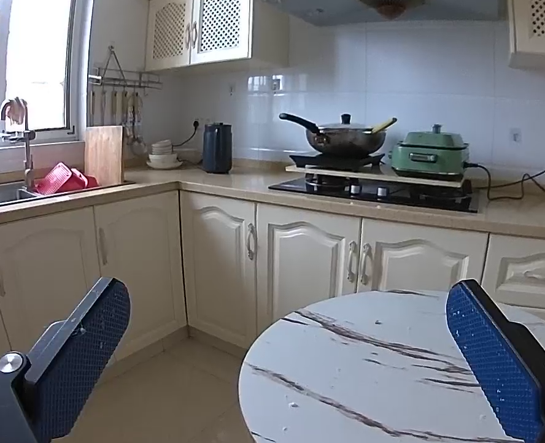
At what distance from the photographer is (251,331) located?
152.8cm

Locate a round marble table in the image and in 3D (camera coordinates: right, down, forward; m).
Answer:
[370,399], at (0.121, 0.230, 0.436)

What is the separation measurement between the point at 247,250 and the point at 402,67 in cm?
102.2

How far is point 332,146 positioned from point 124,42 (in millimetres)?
1306

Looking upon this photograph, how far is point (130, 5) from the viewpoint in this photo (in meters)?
1.742

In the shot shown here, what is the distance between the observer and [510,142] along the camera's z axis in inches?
51.87

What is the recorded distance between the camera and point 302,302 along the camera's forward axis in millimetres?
1355

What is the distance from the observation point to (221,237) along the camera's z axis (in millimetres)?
1488

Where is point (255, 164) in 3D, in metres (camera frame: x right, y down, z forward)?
(-0.088, -0.296, 1.947)

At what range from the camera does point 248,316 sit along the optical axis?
1.515m

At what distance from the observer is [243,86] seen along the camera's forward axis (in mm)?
1946

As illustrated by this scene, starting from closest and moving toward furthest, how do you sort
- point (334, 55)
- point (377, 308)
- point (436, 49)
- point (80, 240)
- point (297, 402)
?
point (297, 402)
point (377, 308)
point (80, 240)
point (436, 49)
point (334, 55)

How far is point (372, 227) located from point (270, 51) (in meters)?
1.014

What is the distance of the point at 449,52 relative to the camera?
4.503 ft

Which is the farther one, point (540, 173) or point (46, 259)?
point (540, 173)

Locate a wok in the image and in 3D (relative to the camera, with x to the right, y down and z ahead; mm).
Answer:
[342, 137], at (251, -299, 1318)

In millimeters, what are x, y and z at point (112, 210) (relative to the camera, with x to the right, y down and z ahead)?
(-578, -30, 1286)

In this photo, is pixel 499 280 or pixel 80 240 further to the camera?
pixel 80 240

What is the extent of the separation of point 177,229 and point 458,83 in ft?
4.425
